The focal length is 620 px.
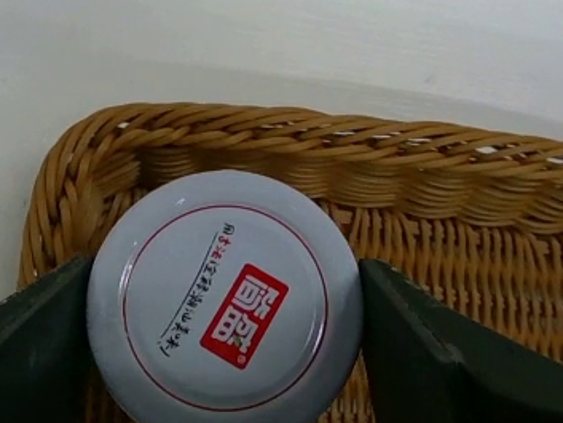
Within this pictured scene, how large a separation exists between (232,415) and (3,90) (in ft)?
0.658

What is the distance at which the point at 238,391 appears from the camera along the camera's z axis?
4.85 inches

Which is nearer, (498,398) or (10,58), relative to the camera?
(498,398)

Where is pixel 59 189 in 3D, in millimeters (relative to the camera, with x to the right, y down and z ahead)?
(-72, -7, 199)

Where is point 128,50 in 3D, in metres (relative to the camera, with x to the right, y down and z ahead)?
(-0.070, -0.073, 0.278)

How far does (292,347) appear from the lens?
127mm

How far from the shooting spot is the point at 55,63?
26.9 centimetres

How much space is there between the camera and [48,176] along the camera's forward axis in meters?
0.198

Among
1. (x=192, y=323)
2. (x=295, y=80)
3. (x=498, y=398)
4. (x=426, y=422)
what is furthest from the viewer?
(x=295, y=80)

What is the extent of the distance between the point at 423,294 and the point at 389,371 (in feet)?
0.050

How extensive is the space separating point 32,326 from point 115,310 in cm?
2.4

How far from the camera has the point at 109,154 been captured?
207mm

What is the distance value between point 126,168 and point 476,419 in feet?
0.581

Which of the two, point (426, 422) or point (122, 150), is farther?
point (122, 150)

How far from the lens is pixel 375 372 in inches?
5.07

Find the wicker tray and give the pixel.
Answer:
(514, 182)

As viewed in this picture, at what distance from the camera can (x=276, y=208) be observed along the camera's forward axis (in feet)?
0.444

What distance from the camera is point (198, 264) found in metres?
0.129
